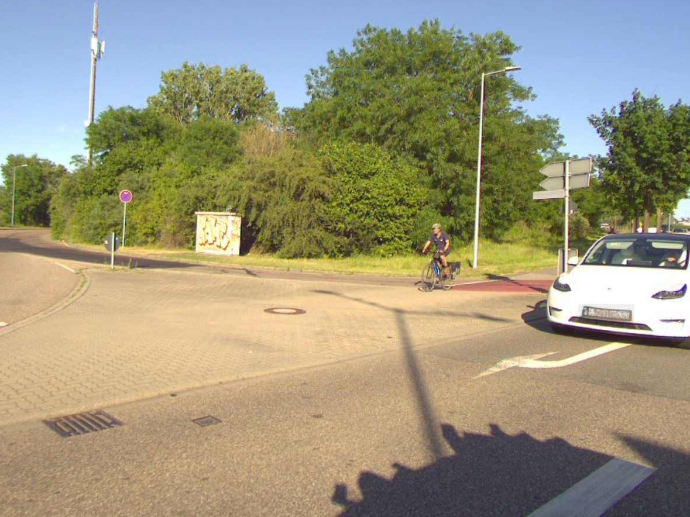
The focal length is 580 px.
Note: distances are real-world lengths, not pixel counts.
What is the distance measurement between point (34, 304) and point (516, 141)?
96.3 ft

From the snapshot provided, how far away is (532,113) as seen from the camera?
1672 inches

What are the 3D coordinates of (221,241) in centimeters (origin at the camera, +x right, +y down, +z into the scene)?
(-614, -79, 2832)

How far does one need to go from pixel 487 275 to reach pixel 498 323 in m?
14.1

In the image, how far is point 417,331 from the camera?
9.12 metres

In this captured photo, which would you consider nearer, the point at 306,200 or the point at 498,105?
the point at 306,200

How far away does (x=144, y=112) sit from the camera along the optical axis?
4147 centimetres

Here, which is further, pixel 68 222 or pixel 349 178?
pixel 68 222

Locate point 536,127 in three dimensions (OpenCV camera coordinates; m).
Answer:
(11.42, -7.65, 36.75)

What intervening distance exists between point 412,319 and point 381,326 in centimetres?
105

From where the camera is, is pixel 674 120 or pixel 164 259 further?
pixel 674 120

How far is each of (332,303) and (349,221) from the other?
52.3 ft

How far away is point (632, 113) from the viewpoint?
97.0 ft

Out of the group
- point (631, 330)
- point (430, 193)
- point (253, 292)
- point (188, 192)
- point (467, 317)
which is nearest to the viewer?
point (631, 330)

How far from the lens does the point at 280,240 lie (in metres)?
29.3

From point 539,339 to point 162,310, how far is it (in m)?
6.06

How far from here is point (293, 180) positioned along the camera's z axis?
26.4 metres

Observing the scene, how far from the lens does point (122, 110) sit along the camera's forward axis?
40424 millimetres

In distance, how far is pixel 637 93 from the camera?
29.0 metres

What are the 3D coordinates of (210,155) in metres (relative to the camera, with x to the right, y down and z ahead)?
(-8.73, -6.47, 36.88)

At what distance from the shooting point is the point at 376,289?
15446 millimetres

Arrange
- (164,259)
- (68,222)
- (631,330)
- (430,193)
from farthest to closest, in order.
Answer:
(68,222) → (430,193) → (164,259) → (631,330)

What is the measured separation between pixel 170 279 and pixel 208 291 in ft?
8.54
